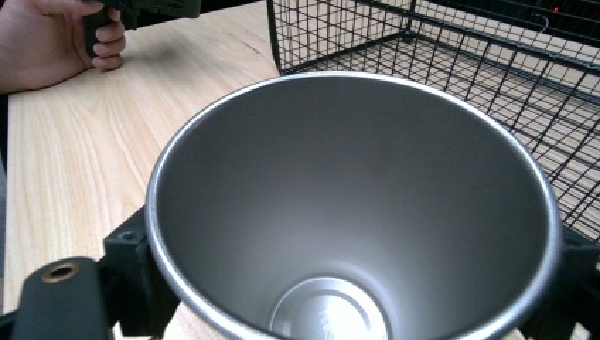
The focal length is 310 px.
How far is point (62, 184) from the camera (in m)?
0.226
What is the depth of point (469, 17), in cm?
46.2
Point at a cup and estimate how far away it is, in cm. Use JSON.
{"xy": [354, 213], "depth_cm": 11.8}
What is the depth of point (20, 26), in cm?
28.8
